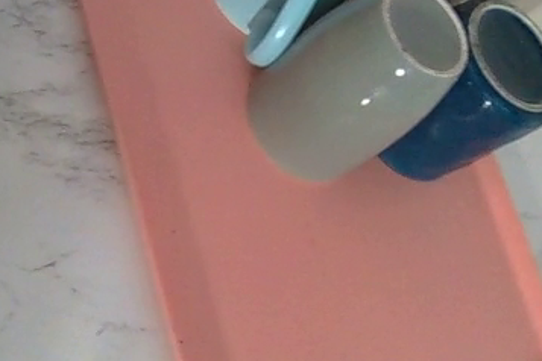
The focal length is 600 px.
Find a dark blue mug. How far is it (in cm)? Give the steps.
Pixel: (507, 91)
Opposite edges: (447, 174), (527, 19)
Size in pixels = √((527 − 447)² + (174 − 19)²) = 174 px
Real size ≈ 9.9 cm
Distance = focal length × real size ÷ size in pixels = 600 × 9.9 ÷ 174 = 34.1 cm
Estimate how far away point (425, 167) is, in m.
0.37
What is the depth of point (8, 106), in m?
0.29
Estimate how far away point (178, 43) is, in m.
0.34
